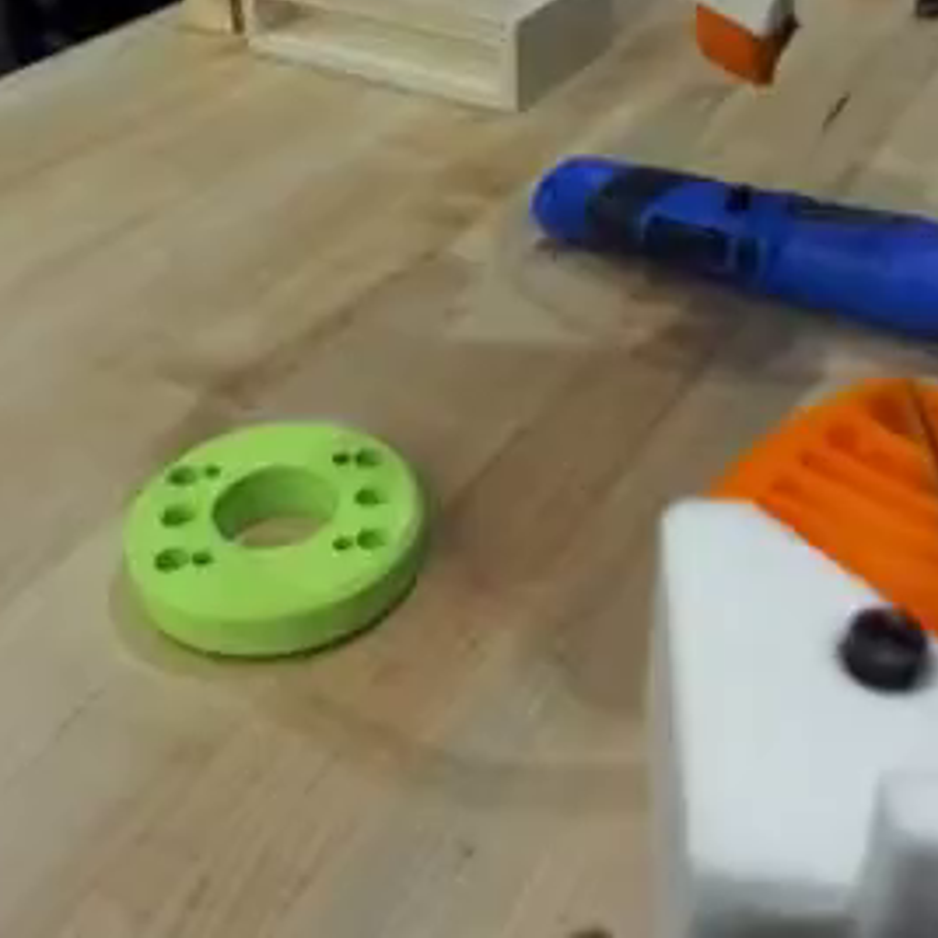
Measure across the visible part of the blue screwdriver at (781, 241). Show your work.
Real span ≈ 4.2 cm
Endpoints: (767, 297), (794, 195)
Span in the image = √((794 - 767)² + (297 - 195)²) = 106 px
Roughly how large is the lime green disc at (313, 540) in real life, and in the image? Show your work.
Real span ≈ 8.7 cm
Endpoints: (124, 540), (421, 540)
Span in the image = 421 - 124 = 297 px
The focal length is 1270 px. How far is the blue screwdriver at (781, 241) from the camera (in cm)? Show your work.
Depth = focal length × real span / span in the image = 1270 × 4.2 / 106 = 50.3 cm
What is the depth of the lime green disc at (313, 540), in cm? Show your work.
Depth = focal length × real span / span in the image = 1270 × 8.7 / 297 = 37.2 cm
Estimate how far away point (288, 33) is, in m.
0.742
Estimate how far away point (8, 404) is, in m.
0.462
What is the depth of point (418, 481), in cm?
43.1
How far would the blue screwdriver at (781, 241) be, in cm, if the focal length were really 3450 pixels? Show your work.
Depth = focal length × real span / span in the image = 3450 × 4.2 / 106 = 136.7 cm
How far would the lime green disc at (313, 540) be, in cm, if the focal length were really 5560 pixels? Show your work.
Depth = focal length × real span / span in the image = 5560 × 8.7 / 297 = 162.9 cm
